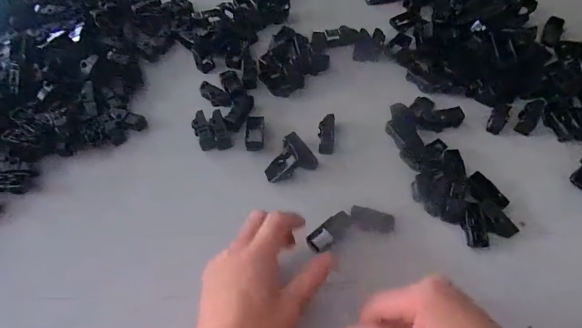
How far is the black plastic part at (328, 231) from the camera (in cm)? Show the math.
Endpoints: (310, 248), (349, 215)
Real size ≈ 5.3 cm
Size in the image = √((349 - 310)² + (248 - 215)²) = 51 px
Focal length ≈ 370 px
Depth = focal length · real size / size in the image = 370 · 5.3 / 51 = 38.5 cm
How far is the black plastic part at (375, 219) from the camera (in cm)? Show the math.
Endpoints: (350, 216), (394, 224)
Real size ≈ 4.8 cm
Size in the image = √((394 - 350)² + (224 - 216)²) = 45 px
Depth = focal length · real size / size in the image = 370 · 4.8 / 45 = 39.5 cm
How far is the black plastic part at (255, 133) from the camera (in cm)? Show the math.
Endpoints: (254, 116), (254, 151)
Real size ≈ 4.3 cm
Size in the image = 151 - 116 = 35 px
Depth = focal length · real size / size in the image = 370 · 4.3 / 35 = 45.5 cm
